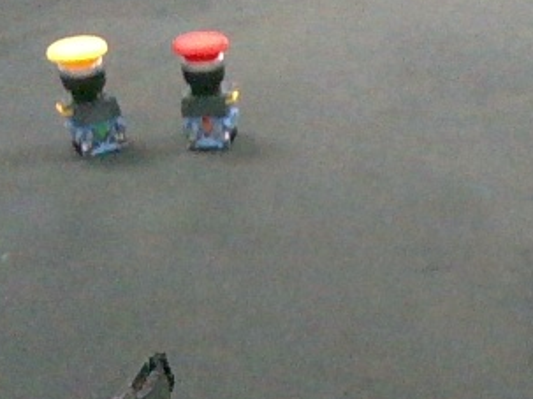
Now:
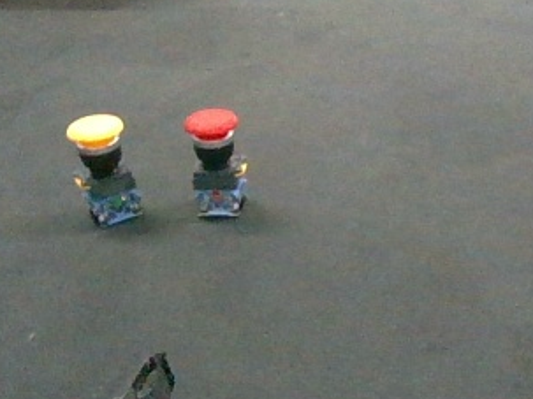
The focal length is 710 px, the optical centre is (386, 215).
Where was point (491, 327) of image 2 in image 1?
[498, 247]
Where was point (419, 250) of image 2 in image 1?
[420, 178]
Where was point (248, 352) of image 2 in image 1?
[238, 270]
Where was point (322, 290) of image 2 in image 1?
[317, 213]
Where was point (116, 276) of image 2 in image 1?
[99, 201]
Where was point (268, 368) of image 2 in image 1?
[258, 284]
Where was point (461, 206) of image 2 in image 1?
[464, 139]
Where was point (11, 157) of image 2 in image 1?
out of view
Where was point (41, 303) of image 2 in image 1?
[17, 225]
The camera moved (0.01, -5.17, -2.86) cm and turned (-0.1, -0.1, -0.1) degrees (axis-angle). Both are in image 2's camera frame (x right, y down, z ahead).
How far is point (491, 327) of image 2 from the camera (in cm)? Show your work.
Match in image 1: (498, 247)
Lens distortion: small
Without the rotation = (498, 247) rotated by (0.1, 0.1, 0.1) degrees = (499, 246)
Disparity in y = 246 − 327 = -81 px
Pixels from centre = 246 − 215 = 31 px
Depth = (focal length × move down − pixels from centre × move ahead) / disparity = (710 × (-5.17) − 31 × (-2.86)) / (-81) = (-3670.7 − (-88.66)) / (-81) = -3582.04 / (-81) = 44.2 cm
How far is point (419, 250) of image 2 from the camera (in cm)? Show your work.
Match in image 1: (420, 178)
Lens distortion: small
Without the rotation = (420, 178) rotated by (0.1, 0.1, 0.1) degrees = (421, 177)
Disparity in y = 177 − 250 = -73 px
Pixels from centre = 177 − 215 = -38 px
Depth = (focal length × move down − pixels from centre × move ahead) / disparity = (710 × (-5.17) − (-38) × (-2.86)) / (-73) = (-3670.7 − 108.68) / (-73) = -3779.38 / (-73) = 51.8 cm
